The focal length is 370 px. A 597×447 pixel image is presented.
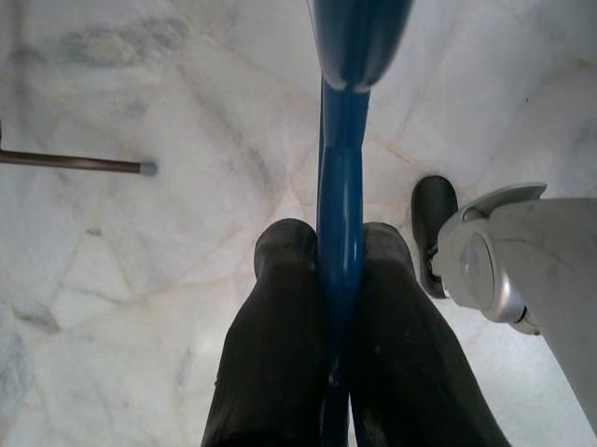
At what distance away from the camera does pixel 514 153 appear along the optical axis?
557 mm

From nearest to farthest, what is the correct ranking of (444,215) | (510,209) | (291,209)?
1. (510,209)
2. (444,215)
3. (291,209)

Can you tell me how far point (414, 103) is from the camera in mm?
574

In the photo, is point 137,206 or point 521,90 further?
point 137,206

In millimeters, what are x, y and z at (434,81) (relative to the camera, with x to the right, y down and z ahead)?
(203, -223, 565)

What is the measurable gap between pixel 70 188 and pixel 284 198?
0.44 metres

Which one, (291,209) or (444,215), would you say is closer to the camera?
(444,215)

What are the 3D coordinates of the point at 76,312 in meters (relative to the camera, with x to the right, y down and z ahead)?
(-0.465, 0.175, 0.774)

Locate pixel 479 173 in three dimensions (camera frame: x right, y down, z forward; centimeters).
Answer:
(27.4, -8.3, 57.0)

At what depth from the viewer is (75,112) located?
2.287 feet

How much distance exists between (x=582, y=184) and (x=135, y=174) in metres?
0.73

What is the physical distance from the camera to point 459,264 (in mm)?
325

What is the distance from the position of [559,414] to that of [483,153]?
0.43 metres

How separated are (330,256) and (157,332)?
2.446 feet

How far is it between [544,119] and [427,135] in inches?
6.48

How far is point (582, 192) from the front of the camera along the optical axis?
547 millimetres

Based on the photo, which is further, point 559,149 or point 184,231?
point 184,231

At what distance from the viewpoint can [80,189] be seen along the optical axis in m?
0.73

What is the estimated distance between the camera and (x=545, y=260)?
0.664ft

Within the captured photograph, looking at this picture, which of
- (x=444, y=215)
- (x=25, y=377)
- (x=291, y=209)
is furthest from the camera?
(x=25, y=377)

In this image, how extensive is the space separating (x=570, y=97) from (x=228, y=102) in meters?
0.52

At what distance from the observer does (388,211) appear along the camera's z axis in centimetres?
60.3

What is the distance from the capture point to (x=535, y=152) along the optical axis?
55.2 centimetres
